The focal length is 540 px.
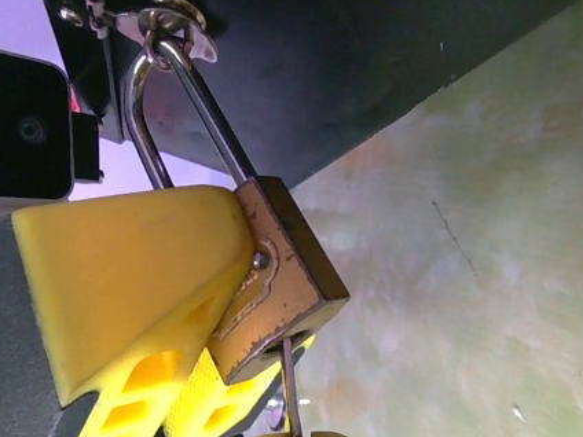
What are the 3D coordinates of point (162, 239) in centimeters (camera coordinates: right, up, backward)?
(-2.1, -0.4, -8.7)

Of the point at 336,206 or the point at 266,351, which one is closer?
the point at 266,351

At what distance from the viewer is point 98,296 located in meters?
0.084

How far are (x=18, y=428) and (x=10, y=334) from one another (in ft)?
0.054

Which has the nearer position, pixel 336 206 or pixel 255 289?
pixel 255 289

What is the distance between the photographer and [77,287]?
0.276ft

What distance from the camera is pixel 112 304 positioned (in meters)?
0.083

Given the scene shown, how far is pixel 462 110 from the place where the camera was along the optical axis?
0.182m

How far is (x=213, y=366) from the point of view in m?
0.102

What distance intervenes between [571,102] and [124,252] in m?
0.113

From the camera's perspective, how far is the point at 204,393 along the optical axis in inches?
4.24

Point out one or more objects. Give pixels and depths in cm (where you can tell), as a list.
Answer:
- padlock (289, 281): 8.5 cm
- key (292, 395)

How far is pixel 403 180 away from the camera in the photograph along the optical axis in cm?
22.0

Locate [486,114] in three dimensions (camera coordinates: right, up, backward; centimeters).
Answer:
(6.1, 3.2, -16.9)

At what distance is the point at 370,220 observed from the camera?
0.248 metres

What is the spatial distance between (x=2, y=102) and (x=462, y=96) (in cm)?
14.2

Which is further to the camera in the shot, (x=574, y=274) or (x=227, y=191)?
(x=574, y=274)

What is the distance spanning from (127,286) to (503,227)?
0.114 m
